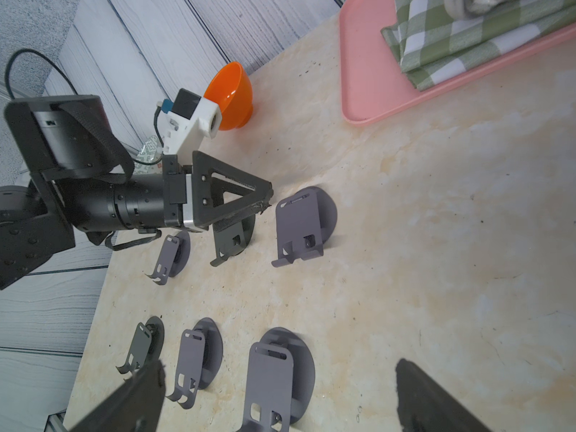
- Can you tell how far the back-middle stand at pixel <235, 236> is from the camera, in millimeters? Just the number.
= 344
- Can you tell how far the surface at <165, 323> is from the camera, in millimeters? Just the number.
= 403
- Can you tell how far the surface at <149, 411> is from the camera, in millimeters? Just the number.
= 77
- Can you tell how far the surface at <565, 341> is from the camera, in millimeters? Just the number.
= 153
